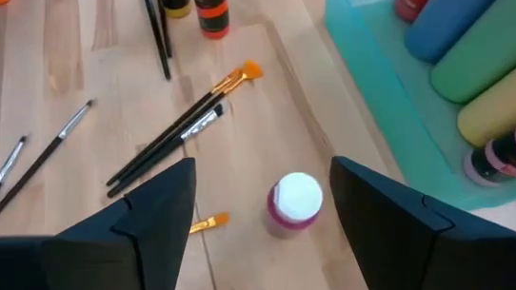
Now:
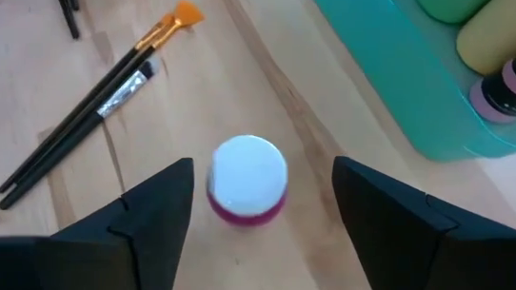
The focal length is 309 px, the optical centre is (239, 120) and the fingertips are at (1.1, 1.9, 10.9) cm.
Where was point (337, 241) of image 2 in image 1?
[346, 259]
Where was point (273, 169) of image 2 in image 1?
[312, 191]
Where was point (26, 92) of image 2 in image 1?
[129, 114]
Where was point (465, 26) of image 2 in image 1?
[466, 106]
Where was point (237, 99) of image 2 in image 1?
[282, 140]
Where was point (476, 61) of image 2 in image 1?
[471, 134]
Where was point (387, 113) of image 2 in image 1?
[396, 166]
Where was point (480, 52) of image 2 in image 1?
[474, 128]
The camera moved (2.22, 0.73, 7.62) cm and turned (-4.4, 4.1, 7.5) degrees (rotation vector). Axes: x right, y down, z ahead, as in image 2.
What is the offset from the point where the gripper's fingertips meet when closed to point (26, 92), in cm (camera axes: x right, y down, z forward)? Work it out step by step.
Same point in image 1: (129, 114)
Lens distortion: small
Corrected for the turn = (129, 114) rotated by (4.4, -4.1, -7.5) degrees = (102, 106)
Disparity in x = 102 - 26 = 76 px
Pixels from centre = 102 - 239 = -137 px
Depth = (focal length * move right - pixels from centre * move ahead) / disparity = (309 * 2.22 - (-137) * 7.62) / 76 = (685.98 - (-1043.94)) / 76 = 1729.92 / 76 = 22.8 cm
Right of the camera: about -16.0 cm
Down from the camera: about -2.0 cm
From the fingertips = (right, down, depth) - fingertips = (-16.0, -2.0, 22.8) - (1.1, 1.9, 10.9) = (-17.1, -3.9, 11.9) cm
If I closed now, would that point be between the fingertips? no
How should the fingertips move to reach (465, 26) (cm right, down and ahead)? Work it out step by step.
Same point in image 1: (466, 106)
Lens distortion: small
Corrected for the turn = (466, 106) rotated by (4.4, -4.1, -7.5) degrees = (431, 56)
Disparity in x = 431 - 465 = -34 px
Pixels from centre = 431 - 239 = 192 px
Depth = (focal length * move right - pixels from centre * move ahead) / disparity = (309 * 2.22 - 192 * 7.62) / (-34) = (685.98 - 1463.04) / (-34) = -777.06 / (-34) = 22.9 cm
Right of the camera: about 17.0 cm
Down from the camera: about -7.0 cm
From the fingertips = (right, down, depth) - fingertips = (17.0, -7.0, 22.9) - (1.1, 1.9, 10.9) = (15.9, -8.9, 12.0) cm
If I closed now, would that point be between the fingertips? no
